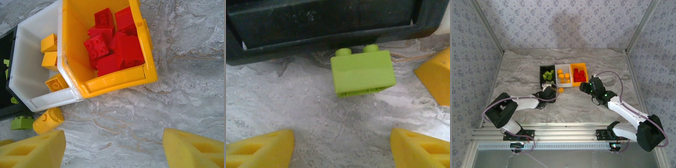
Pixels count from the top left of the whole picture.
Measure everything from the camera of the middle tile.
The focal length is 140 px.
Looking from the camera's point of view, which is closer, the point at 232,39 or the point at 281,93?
the point at 232,39

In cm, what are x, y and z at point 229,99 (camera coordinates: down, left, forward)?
(1.1, 8.1, 9.9)

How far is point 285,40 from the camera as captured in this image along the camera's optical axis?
72mm

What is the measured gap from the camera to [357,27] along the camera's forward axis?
73 millimetres

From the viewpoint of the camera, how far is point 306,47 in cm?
7.7

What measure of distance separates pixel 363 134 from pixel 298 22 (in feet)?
0.263

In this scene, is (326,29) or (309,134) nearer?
(326,29)

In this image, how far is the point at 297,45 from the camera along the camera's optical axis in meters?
0.075

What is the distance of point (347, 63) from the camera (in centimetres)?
7.1

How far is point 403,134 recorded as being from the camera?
0.078 meters

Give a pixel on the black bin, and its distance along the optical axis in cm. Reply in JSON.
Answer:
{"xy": [324, 21], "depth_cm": 6.9}

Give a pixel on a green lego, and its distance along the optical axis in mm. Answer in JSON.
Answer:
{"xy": [362, 73], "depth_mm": 70}

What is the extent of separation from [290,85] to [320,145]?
48mm

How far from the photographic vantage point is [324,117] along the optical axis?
0.318ft

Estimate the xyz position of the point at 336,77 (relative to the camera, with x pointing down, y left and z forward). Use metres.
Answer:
(-0.003, 0.001, 0.070)

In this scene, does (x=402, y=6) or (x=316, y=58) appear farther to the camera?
(x=316, y=58)

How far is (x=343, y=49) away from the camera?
0.251 ft

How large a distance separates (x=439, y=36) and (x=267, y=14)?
0.396 ft

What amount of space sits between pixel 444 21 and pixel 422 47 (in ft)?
0.114
